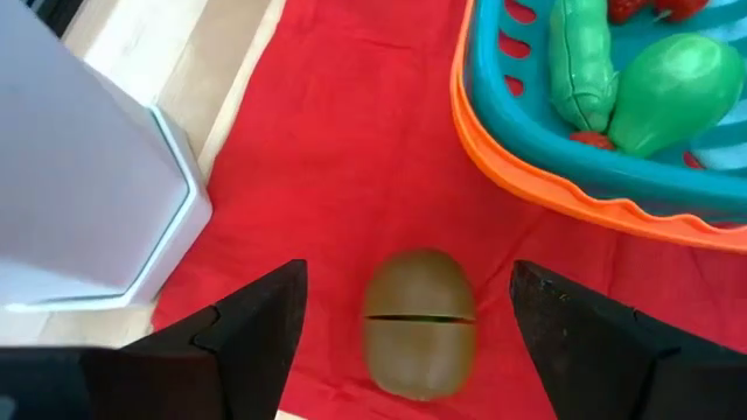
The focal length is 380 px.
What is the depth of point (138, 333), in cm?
19.9
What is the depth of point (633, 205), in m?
0.119
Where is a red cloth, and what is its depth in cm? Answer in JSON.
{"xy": [348, 184], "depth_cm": 21.1}
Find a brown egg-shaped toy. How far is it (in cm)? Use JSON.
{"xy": [418, 313], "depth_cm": 14.9}
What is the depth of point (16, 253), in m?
0.125
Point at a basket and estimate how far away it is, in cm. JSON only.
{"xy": [685, 196], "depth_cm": 11.4}
